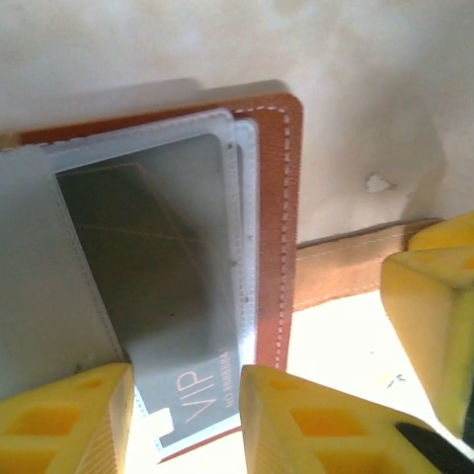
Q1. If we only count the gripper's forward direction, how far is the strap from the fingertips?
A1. 2.9 cm.

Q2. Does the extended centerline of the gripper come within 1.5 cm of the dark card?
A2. No.

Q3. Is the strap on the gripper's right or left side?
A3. Right.

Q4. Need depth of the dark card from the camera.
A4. 8.6 cm.

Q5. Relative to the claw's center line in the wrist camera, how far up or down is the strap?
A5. Up: 1.4 cm.

